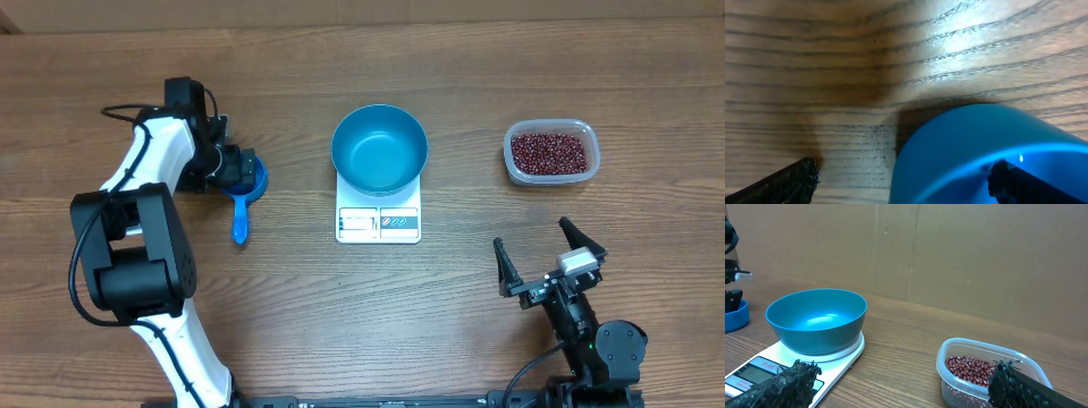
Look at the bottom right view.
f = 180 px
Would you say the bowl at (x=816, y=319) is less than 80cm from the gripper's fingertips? yes
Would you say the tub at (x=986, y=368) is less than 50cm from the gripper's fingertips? yes
